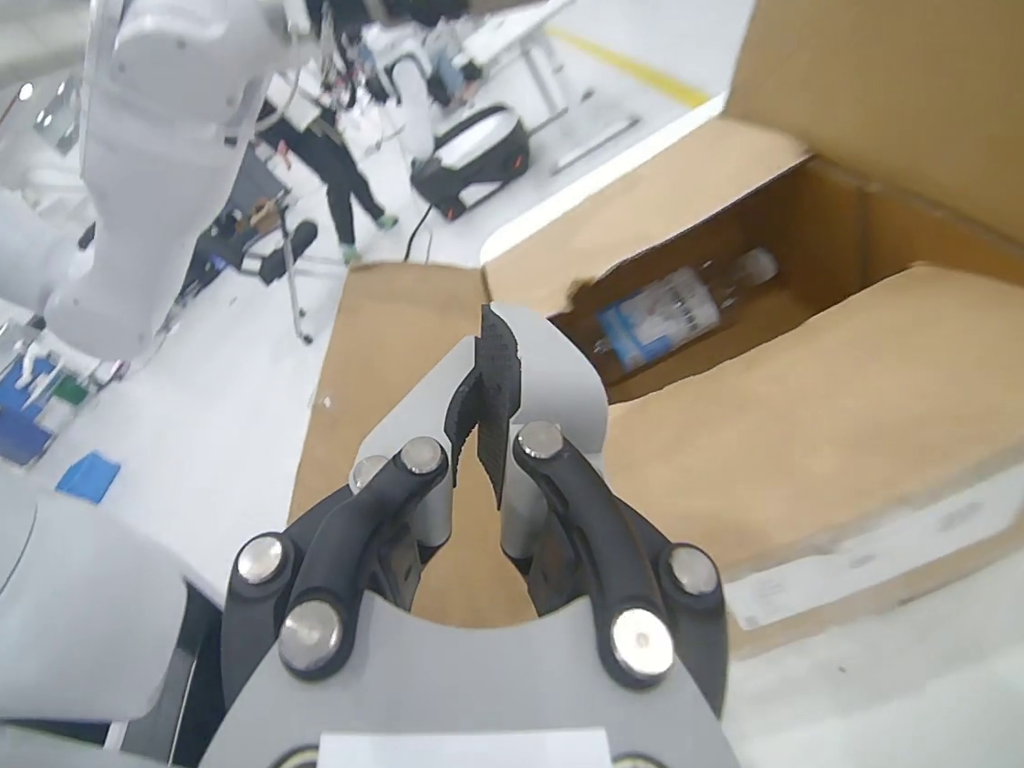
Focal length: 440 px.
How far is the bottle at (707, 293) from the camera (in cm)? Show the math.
Real size ≈ 17.4 cm
Opposite edges: (596, 352), (774, 259)
Size in pixels = sqrt((774 - 596)^2 + (352 - 259)^2) = 201 px
Depth = focal length * real size / size in pixels = 440 * 17.4 / 201 = 38.1 cm
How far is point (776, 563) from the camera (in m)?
0.15
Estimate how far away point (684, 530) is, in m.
0.17
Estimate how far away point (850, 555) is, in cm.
15.5
